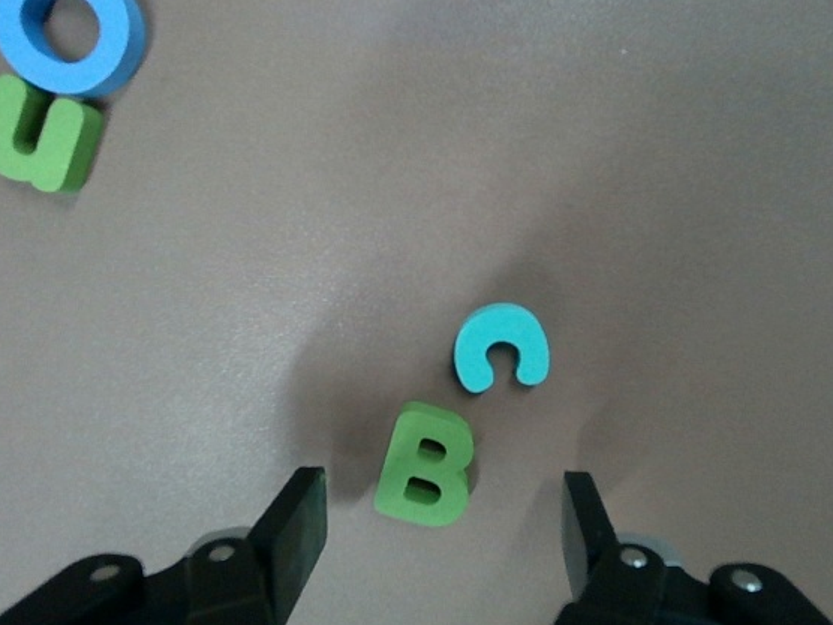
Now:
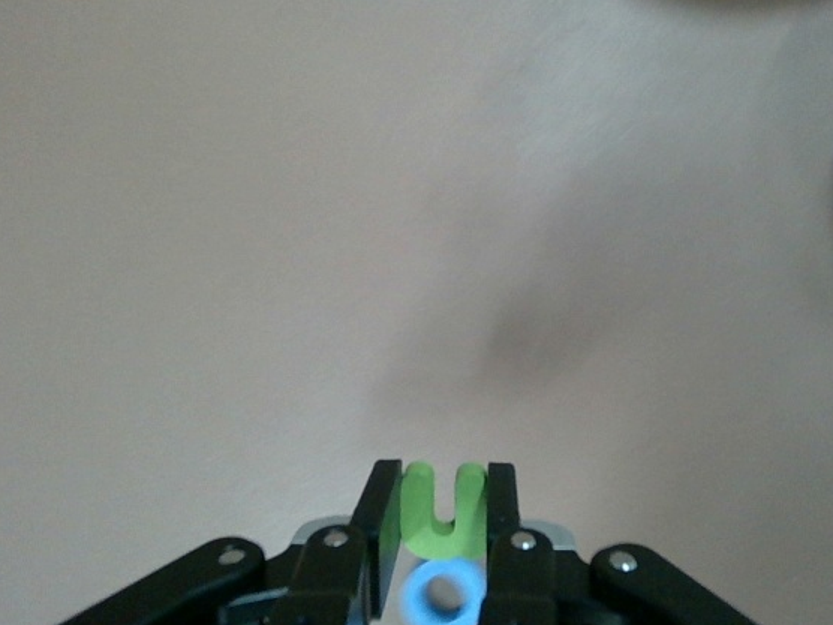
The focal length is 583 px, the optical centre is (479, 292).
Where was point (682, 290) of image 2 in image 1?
out of view
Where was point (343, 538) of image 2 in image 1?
on the gripper
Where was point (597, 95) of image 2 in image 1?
out of view
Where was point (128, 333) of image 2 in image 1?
out of view
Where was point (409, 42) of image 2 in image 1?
out of view
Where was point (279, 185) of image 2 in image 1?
out of view
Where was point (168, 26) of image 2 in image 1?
out of view
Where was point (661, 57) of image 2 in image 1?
out of view
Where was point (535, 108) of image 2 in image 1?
out of view
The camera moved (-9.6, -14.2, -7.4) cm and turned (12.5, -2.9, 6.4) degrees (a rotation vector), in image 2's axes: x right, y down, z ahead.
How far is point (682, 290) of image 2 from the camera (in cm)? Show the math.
Same point in image 1: out of view, so can't triangulate
Depth ≈ 24.3 cm
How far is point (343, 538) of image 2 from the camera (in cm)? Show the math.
Same point in image 1: it moves with the camera, so can't triangulate
Depth ≈ 11.7 cm
